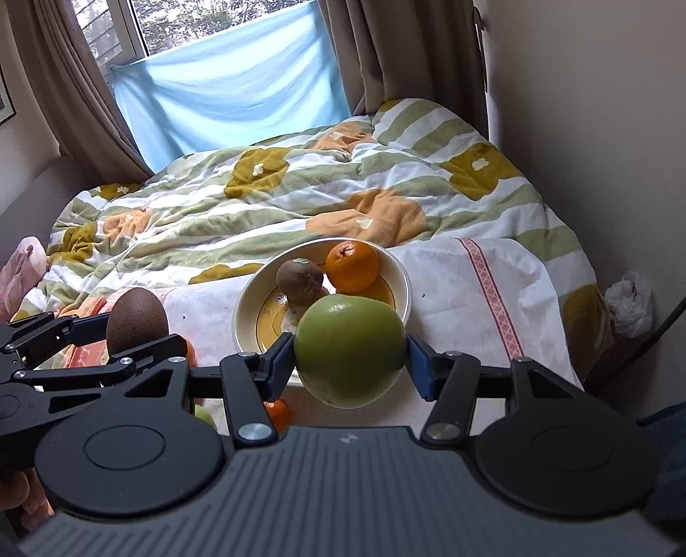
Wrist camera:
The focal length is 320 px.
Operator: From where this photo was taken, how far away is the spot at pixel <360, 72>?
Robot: 107.3 cm
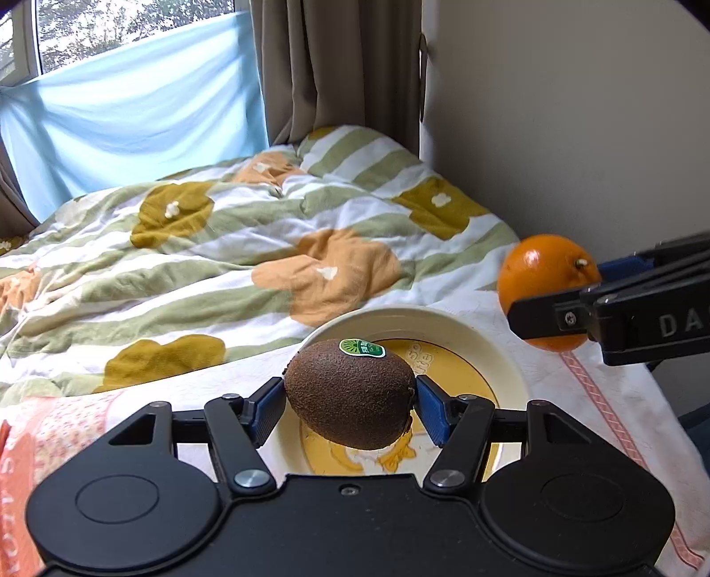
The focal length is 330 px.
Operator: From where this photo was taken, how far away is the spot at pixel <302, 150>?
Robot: 101.5 cm
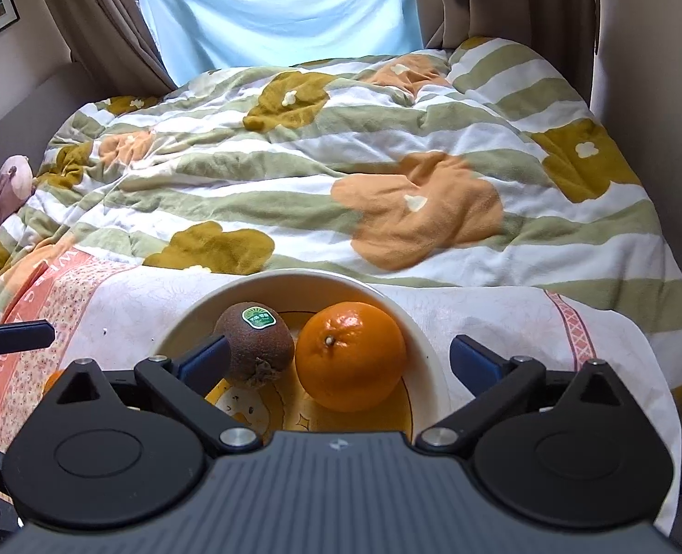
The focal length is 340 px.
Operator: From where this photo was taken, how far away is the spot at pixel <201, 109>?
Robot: 90.7 cm
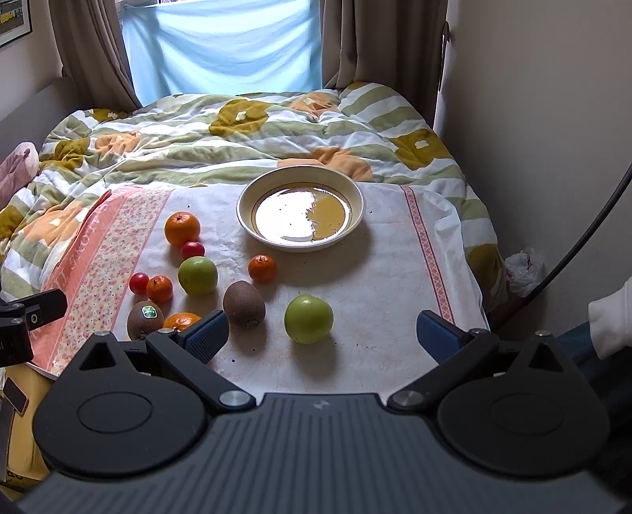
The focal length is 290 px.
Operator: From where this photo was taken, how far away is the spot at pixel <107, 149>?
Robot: 94.5 cm
